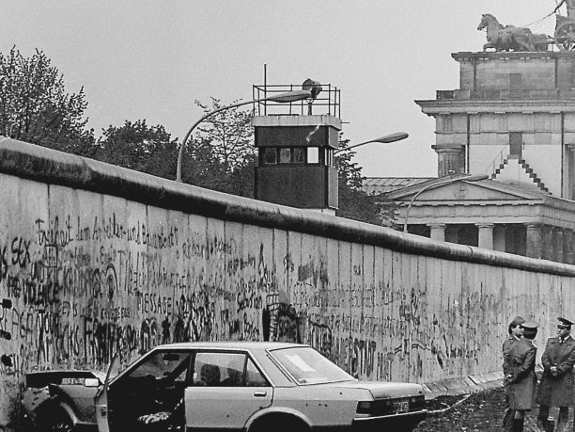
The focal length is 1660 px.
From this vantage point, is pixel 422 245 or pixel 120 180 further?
pixel 422 245

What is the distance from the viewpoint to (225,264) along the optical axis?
74.1ft

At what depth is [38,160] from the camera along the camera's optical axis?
682 inches

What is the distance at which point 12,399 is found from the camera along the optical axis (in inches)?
653

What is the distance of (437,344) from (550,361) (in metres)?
10.7

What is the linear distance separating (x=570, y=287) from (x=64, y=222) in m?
33.6

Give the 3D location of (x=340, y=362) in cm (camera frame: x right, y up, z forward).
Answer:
(87, -240, 2708)

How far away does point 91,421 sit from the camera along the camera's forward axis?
53.1 feet

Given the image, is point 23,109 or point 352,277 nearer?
point 352,277

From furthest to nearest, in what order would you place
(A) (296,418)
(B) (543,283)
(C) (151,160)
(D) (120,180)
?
1. (C) (151,160)
2. (B) (543,283)
3. (D) (120,180)
4. (A) (296,418)

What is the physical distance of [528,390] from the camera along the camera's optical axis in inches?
842

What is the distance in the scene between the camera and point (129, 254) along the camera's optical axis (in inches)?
775

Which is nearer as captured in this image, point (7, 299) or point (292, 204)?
point (7, 299)

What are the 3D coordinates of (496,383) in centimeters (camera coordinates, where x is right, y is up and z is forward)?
(465, -372, 3674)

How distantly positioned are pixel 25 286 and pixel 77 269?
4.28 feet

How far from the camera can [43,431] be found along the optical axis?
16322 millimetres

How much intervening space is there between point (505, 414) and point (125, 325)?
544 cm

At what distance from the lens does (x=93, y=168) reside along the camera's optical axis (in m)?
18.6

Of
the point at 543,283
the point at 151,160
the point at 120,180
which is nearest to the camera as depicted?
the point at 120,180

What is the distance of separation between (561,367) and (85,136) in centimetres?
4061

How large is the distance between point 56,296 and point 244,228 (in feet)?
19.2

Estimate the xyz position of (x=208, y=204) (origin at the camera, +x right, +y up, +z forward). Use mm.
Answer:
(-1054, 150, 22005)

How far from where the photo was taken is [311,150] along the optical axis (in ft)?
226
